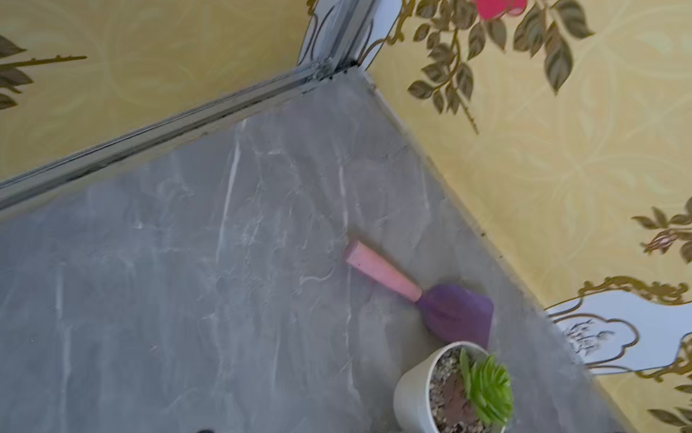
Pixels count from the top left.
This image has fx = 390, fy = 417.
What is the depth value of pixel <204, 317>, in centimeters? Looks like 37.0 centimeters.
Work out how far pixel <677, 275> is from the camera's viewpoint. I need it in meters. Somewhere near 0.397 meters.
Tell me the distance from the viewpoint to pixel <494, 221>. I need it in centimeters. I'd say 54.2 centimeters.
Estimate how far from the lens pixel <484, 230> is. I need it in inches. I'd say 21.6 inches.
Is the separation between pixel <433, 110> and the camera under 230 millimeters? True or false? False
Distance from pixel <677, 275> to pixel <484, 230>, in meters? It comes to 0.238 meters.
